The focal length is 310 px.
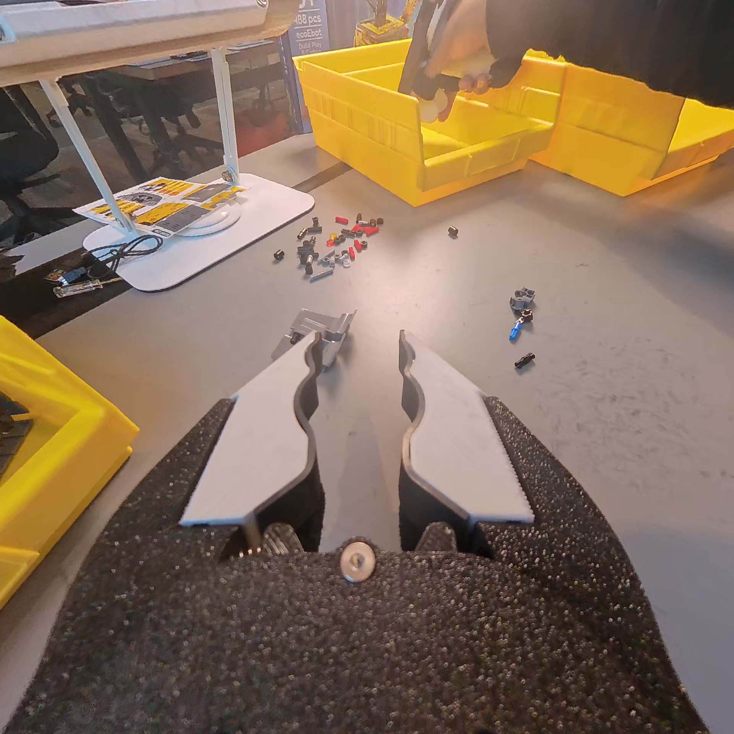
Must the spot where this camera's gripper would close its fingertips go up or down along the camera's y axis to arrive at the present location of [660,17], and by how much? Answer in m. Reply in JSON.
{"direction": "up", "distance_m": 0.260}

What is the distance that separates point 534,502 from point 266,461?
0.200ft

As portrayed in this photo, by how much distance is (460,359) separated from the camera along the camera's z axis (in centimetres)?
22.7

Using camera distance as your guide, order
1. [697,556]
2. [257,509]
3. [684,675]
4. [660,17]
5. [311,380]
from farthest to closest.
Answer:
[660,17]
[697,556]
[684,675]
[311,380]
[257,509]

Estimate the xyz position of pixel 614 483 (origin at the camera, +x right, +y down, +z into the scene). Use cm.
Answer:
(13.7, 6.5, 17.0)

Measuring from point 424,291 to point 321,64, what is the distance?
41.9cm

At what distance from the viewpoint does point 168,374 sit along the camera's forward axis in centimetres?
22.8

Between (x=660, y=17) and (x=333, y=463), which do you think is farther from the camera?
(x=660, y=17)

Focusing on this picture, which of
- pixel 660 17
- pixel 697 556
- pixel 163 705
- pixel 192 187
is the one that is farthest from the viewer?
pixel 192 187

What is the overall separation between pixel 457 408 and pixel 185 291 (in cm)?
28.8

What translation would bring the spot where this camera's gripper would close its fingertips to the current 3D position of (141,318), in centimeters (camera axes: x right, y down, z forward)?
(-19.5, -2.8, 11.4)

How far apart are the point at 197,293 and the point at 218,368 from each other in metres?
0.10

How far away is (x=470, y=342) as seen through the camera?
237 mm

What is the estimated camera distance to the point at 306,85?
0.43 meters

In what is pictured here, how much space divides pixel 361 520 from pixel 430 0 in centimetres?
51.0

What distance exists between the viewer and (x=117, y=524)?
0.06 metres

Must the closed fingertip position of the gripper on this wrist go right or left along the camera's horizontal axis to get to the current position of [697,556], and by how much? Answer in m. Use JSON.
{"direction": "right", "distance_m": 0.159}

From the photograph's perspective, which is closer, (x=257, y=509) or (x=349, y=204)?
(x=257, y=509)

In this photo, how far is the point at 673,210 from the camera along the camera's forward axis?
0.34 meters

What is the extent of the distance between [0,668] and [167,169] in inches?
96.71

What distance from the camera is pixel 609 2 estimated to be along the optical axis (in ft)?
0.84

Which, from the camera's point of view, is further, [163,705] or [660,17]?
[660,17]

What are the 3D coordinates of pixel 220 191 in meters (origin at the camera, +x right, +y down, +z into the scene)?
(-0.182, -0.218, 0.382)

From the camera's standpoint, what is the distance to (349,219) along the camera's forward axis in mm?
357

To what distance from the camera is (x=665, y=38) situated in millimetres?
247

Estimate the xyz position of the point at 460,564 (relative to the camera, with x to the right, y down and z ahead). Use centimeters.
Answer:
(1.6, 3.3, 5.2)

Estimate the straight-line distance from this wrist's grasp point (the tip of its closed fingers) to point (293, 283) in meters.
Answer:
0.17
